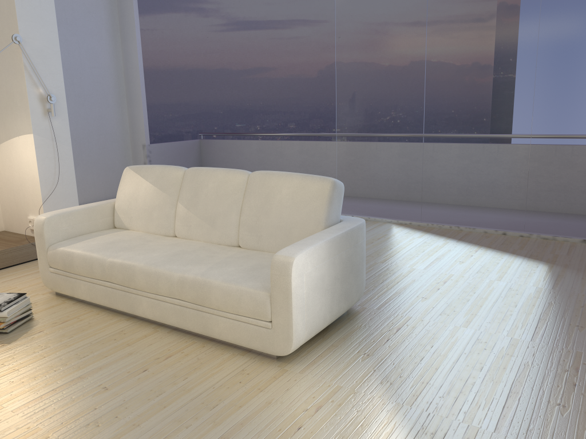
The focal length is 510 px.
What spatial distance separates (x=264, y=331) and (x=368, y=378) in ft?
1.82

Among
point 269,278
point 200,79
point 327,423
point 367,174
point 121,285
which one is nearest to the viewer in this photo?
point 327,423

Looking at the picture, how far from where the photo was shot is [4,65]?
171 inches

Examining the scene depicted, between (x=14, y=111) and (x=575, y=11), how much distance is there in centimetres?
483

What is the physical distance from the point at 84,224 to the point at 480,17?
152 inches

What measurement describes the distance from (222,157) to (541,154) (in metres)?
4.84

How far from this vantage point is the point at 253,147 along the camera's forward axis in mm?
7681

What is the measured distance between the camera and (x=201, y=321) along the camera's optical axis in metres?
2.79

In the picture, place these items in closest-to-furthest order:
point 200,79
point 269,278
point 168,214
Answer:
point 269,278 < point 168,214 < point 200,79

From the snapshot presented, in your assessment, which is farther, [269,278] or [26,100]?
[26,100]

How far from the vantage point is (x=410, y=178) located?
208 inches

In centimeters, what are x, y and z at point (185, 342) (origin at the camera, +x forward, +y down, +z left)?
(279, 68, 59)

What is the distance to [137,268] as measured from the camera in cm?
300

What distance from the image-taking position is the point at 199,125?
1063 centimetres

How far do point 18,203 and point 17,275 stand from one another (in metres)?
0.90

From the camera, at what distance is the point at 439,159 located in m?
5.08

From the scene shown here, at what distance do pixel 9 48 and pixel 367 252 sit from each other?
348cm

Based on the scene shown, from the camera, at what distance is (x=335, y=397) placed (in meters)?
2.23

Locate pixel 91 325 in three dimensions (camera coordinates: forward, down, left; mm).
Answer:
(3053, 639, 1210)

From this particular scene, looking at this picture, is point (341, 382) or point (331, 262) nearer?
point (341, 382)

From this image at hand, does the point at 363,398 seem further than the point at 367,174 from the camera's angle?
No

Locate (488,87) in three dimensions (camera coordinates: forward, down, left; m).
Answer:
(4.70, -1.23, -1.81)

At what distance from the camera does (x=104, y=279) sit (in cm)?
321
